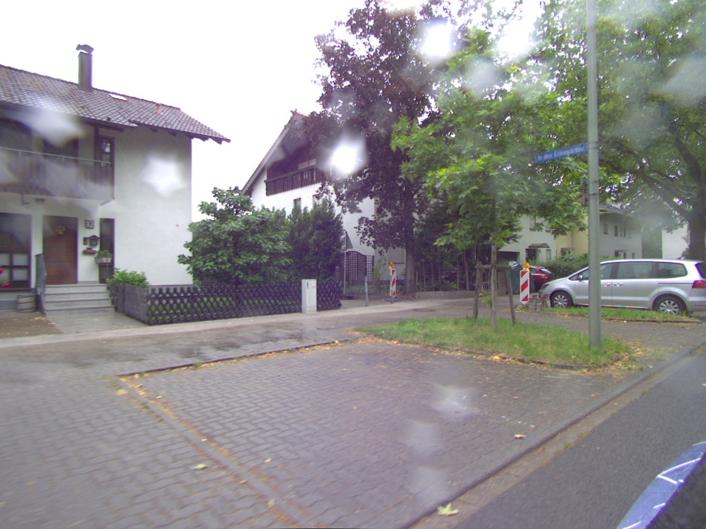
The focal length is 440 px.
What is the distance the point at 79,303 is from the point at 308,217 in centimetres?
1223

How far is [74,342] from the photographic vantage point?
7.66m

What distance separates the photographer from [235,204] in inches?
526

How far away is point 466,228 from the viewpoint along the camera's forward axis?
30.3ft

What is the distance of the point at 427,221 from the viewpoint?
18739mm

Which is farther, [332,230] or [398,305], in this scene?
[332,230]

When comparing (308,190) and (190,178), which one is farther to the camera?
(308,190)

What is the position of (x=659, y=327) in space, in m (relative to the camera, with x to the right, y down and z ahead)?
(7.16, 1.42, 10.88)

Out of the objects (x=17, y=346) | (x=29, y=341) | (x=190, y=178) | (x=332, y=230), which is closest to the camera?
(x=17, y=346)

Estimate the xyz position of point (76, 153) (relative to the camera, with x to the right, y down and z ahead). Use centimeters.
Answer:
(-889, -343, 1340)

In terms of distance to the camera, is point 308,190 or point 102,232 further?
point 308,190

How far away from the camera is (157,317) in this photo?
10.6m

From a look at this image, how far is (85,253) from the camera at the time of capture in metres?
13.5

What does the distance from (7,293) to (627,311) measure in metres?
17.7

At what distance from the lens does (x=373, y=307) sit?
14.4 metres

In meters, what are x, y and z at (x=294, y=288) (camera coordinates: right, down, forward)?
(-1.78, 0.71, 13.21)

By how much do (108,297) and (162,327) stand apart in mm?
5803

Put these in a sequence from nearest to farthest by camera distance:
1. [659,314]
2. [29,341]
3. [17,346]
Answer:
[17,346], [29,341], [659,314]

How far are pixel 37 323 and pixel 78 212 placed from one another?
4884 millimetres

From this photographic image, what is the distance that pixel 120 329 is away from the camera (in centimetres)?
938

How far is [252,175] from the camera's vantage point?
3045cm

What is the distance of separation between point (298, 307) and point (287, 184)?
61.1 feet

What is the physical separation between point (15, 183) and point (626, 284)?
17802 millimetres
